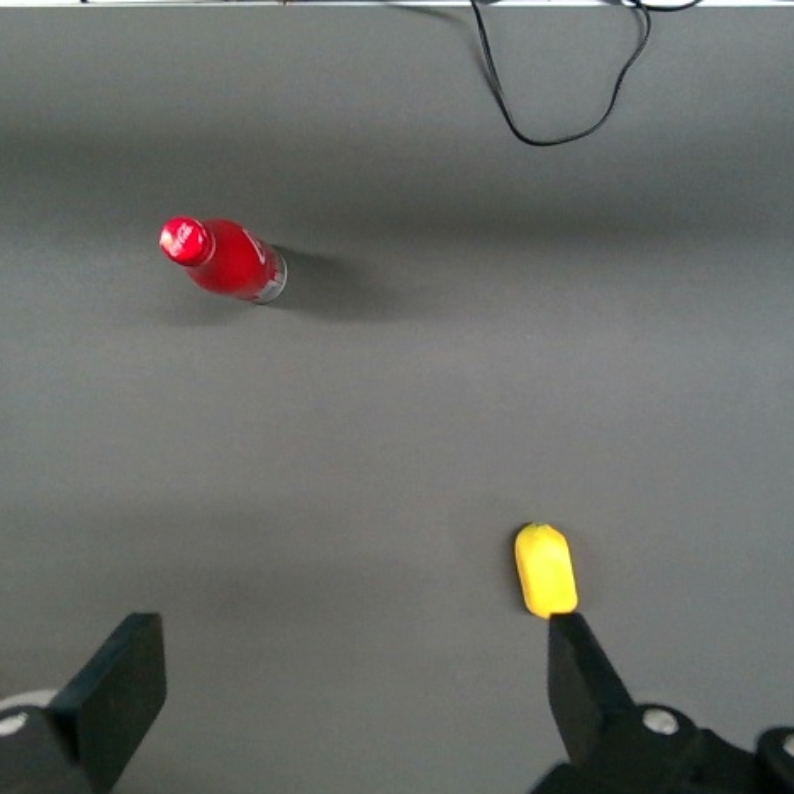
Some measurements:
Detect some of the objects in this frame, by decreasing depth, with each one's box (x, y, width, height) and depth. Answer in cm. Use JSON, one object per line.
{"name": "yellow object", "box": [514, 523, 65, 96], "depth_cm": 58.0}
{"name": "red bottle", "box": [159, 217, 128, 87], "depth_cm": 43.3}

